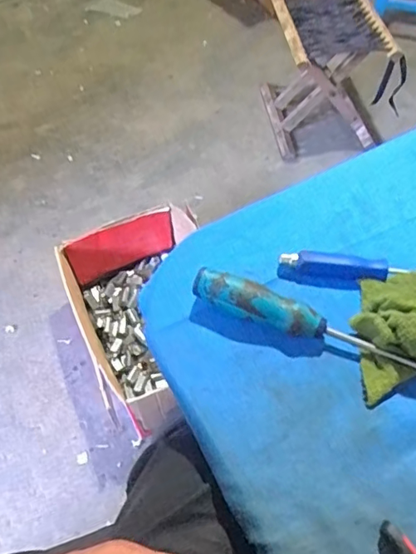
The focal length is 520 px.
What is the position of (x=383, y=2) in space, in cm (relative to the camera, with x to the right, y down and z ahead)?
(58.6, -91.7, 170.2)

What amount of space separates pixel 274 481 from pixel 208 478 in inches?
2.08

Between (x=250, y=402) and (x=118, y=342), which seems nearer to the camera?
(x=250, y=402)

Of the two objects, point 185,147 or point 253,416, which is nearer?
point 253,416

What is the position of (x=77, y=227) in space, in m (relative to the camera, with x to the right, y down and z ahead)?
(-0.330, -0.126, 1.328)

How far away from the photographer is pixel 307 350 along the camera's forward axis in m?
0.41

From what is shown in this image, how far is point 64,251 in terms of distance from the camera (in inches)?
41.35

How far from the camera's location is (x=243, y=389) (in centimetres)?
39.5

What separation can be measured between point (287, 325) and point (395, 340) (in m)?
0.08

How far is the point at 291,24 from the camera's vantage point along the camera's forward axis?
1.28 metres

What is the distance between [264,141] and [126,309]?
64.3 centimetres

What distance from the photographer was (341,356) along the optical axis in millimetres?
405

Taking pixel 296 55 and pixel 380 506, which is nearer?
pixel 380 506

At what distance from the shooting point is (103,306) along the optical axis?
3.670 ft

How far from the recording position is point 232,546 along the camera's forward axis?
1.186 feet

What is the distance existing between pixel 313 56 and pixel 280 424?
3.823ft

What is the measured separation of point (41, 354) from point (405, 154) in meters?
0.85

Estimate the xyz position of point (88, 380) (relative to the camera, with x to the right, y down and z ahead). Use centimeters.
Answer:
(-24.4, 21.2, 108.2)

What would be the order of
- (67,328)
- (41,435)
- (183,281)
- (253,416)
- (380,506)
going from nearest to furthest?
(380,506)
(253,416)
(183,281)
(41,435)
(67,328)

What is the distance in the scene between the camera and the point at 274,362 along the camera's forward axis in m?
0.41

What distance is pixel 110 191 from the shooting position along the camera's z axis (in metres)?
1.43

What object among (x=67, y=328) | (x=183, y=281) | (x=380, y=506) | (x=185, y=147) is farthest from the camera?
(x=185, y=147)

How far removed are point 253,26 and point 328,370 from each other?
1705 mm
